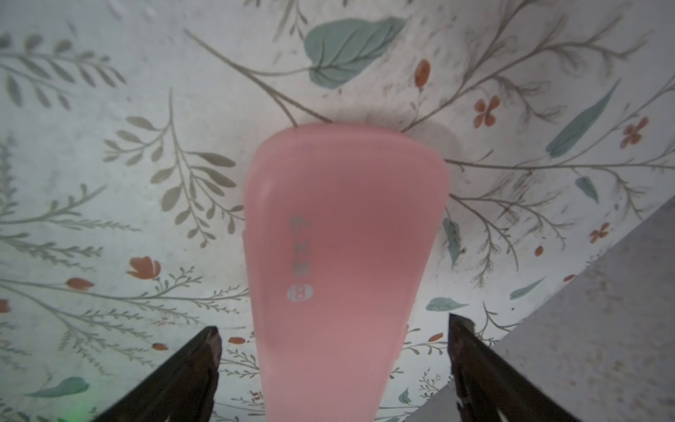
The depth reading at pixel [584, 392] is 195 mm.
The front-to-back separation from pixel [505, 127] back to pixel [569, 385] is 102 mm.
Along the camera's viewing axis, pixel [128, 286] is 100 mm out.
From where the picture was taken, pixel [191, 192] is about 88 mm away.
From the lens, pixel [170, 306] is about 110 mm away.
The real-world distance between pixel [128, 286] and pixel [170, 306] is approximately 19 mm.
